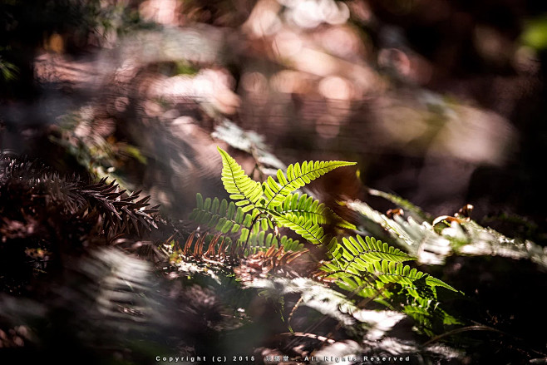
Give me the range from the camera to the fern leaflet at 297,179.
Answer:
The depth is 28.0 centimeters.
Where along the depth axis is the dark fern frond at 310,210, counting from the camera?
Answer:
Roughly 28.5 centimeters.
